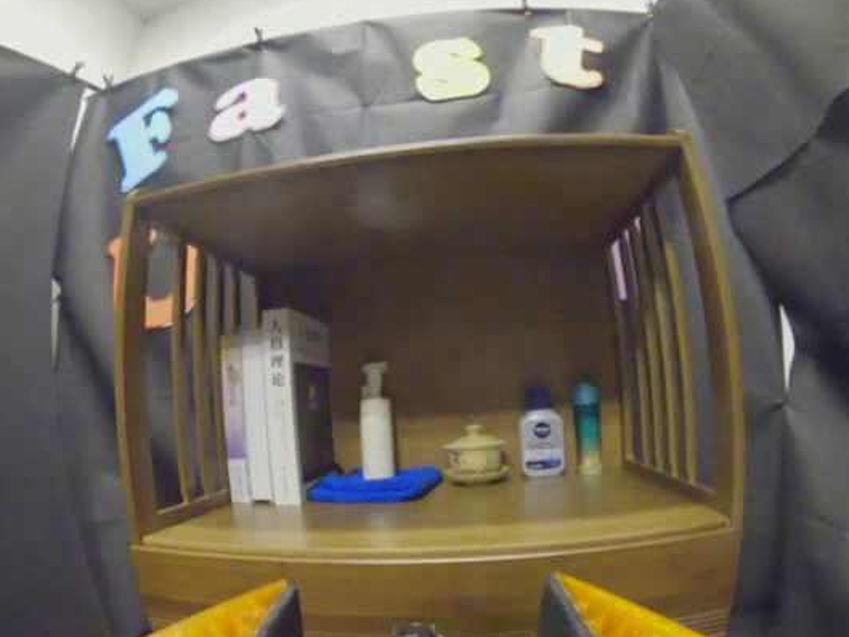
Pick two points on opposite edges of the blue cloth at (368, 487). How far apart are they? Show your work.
Actual size ≈ 16.5 cm
Edges: (308, 492), (436, 482)
Apparent size = sqrt((436 - 308)^2 + (492 - 482)^2) = 128 px
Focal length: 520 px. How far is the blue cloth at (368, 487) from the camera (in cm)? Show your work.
Distance from the camera = focal length * actual size / apparent size = 520 * 16.5 / 128 = 67.0 cm
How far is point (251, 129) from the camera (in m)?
0.997
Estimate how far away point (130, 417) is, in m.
0.445
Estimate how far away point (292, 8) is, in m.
1.018
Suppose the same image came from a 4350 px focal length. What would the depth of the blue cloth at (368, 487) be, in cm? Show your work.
Distance from the camera = focal length * actual size / apparent size = 4350 * 16.5 / 128 = 560.7 cm
